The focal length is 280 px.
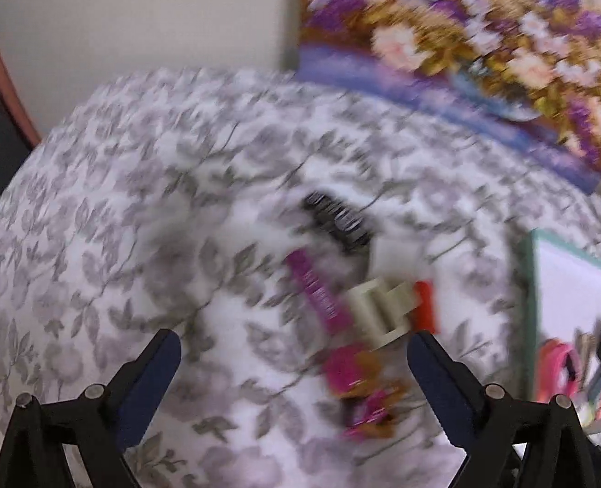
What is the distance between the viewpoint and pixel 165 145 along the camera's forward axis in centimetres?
34.1

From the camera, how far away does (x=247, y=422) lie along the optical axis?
18.7 centimetres

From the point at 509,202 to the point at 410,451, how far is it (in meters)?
0.313

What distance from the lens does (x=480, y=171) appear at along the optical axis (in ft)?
1.052

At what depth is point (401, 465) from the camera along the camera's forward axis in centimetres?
16.7

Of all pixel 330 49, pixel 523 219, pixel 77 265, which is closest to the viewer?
pixel 77 265

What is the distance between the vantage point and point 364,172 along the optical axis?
1.019ft

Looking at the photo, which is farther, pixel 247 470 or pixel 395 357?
pixel 395 357

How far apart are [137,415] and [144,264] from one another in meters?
0.219

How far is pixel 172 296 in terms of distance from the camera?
0.780ft

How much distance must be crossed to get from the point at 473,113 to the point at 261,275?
0.393 metres

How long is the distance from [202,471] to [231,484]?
2.6 cm

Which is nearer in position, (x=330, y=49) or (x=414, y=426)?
(x=414, y=426)

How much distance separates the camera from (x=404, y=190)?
287 mm

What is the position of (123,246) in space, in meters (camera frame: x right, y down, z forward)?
(-0.190, 0.001, 0.263)

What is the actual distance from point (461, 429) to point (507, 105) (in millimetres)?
451

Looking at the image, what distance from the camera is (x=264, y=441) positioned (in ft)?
0.591

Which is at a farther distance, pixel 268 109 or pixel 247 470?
pixel 268 109

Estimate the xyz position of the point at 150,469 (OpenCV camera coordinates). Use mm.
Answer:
(-126, 192, 157)

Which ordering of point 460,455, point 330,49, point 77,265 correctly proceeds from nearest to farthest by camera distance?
point 460,455, point 77,265, point 330,49

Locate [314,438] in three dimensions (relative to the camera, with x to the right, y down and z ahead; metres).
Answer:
(0.012, 0.151, 0.182)

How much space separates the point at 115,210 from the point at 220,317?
0.193 meters

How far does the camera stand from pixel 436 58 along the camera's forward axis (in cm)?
30.8
